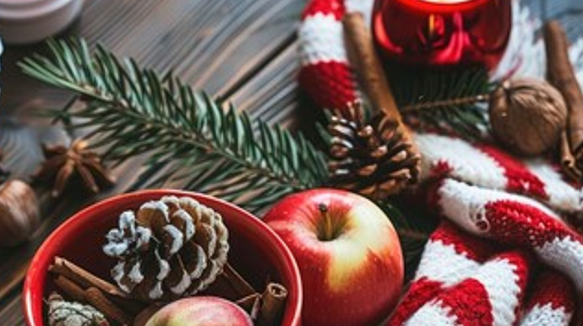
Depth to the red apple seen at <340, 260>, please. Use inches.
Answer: About 33.6 inches
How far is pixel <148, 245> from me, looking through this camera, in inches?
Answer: About 32.0 inches
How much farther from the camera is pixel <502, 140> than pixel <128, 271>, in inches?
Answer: About 4.9 inches
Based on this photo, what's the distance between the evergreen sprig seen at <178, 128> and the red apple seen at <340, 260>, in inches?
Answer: About 4.6 inches
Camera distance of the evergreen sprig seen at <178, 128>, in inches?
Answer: About 36.7 inches
